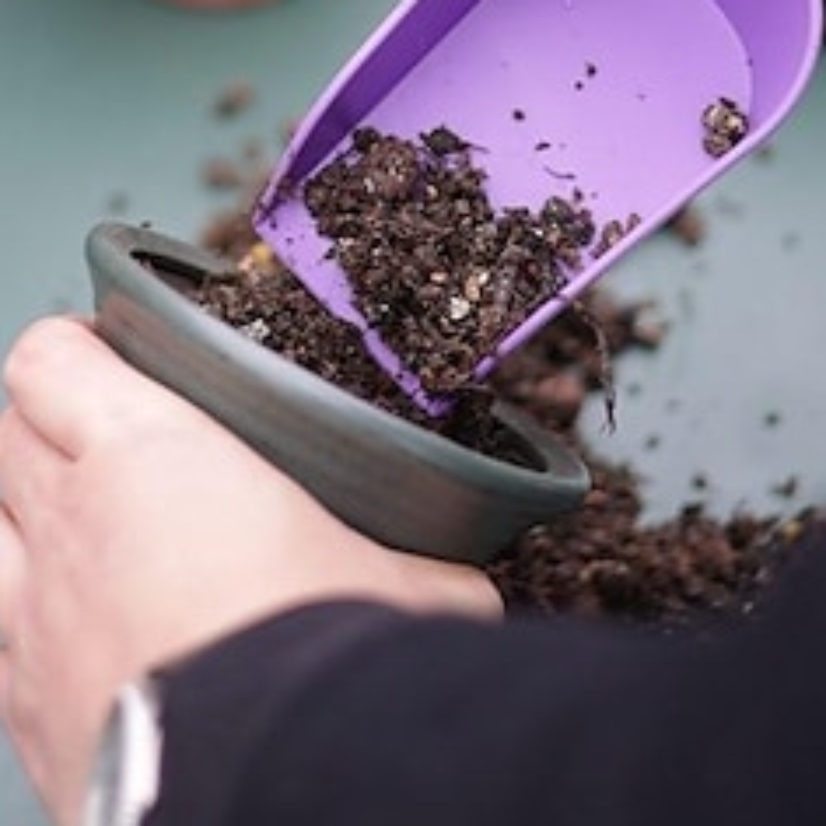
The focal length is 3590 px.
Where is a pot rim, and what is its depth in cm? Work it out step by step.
Location: (320, 393)
Edge pixels: (89, 246), (572, 502)
Span in pixels = sqrt((572 - 89)^2 + (502 - 246)^2) = 547 px
True span: about 10.5 cm
Depth = focal length * true span / span in pixels = 3590 * 10.5 / 547 = 68.9 cm
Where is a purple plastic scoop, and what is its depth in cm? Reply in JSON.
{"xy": [607, 22], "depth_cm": 78.0}
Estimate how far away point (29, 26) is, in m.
0.982
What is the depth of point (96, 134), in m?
0.955
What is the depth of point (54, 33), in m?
0.981
